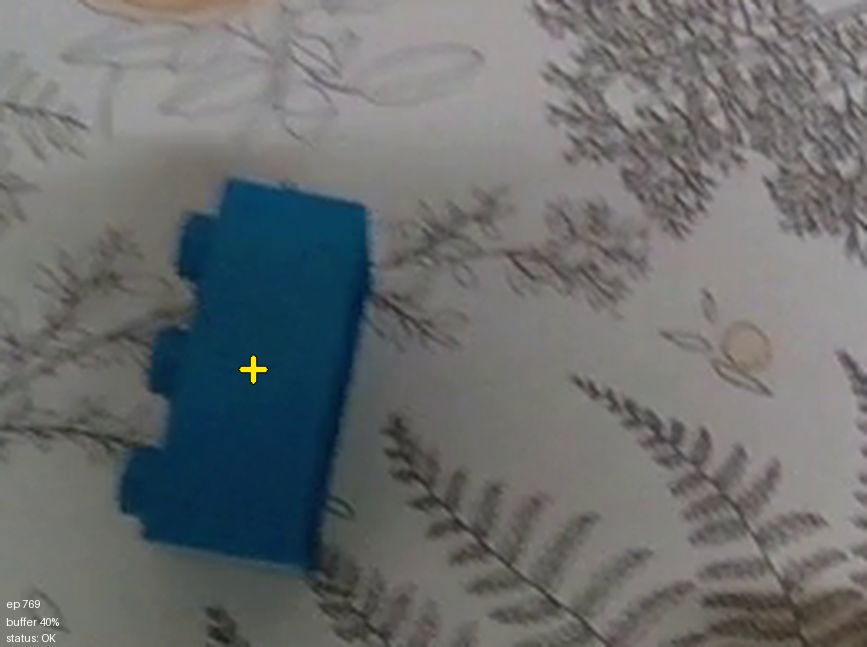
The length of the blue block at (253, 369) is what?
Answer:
4.7cm
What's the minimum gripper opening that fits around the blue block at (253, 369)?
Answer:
2.5cm
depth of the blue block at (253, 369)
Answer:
16.2cm
